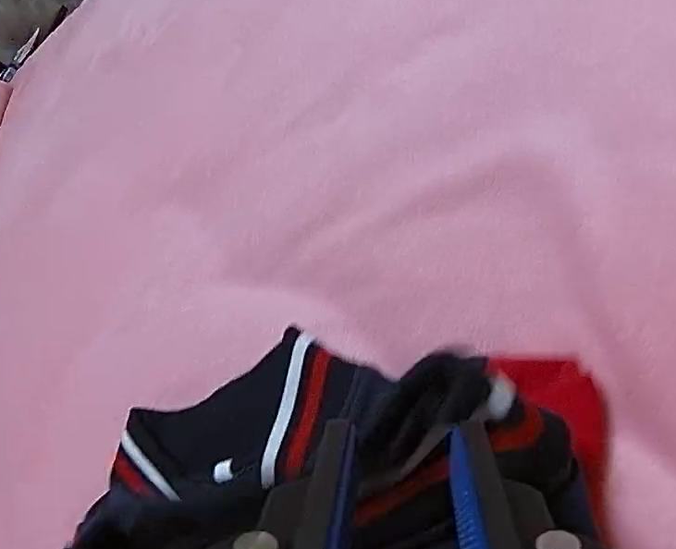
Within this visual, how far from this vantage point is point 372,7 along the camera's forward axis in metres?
0.38

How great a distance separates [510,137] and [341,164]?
10.3cm

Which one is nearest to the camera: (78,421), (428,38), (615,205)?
(615,205)

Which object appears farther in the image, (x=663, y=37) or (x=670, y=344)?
(x=663, y=37)

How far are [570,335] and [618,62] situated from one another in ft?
0.46

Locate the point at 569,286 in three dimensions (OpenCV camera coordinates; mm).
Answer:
(90, 4, 209)

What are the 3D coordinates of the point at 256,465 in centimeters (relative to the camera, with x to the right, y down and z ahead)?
(-3.8, 8.6, 24.6)

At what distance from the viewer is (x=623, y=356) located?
18.4 cm

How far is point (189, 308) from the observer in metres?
0.36

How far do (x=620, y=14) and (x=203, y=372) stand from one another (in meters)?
0.30

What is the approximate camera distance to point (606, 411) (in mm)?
181

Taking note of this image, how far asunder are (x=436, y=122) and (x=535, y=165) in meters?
0.07

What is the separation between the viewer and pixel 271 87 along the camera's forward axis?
16.37 inches

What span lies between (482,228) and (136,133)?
1.403 feet

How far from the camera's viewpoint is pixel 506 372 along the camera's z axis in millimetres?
203

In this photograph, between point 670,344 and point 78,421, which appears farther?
point 78,421

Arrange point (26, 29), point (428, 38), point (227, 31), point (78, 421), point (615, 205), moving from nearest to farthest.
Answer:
1. point (615, 205)
2. point (428, 38)
3. point (78, 421)
4. point (227, 31)
5. point (26, 29)

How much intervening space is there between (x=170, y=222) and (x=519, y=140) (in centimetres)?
26.9

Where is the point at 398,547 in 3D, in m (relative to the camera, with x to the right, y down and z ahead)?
(0.019, 0.095, 0.182)

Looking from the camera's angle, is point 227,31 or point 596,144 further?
point 227,31

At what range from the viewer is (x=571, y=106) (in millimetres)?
243

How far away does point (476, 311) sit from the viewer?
231mm

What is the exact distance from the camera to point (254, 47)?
469 mm
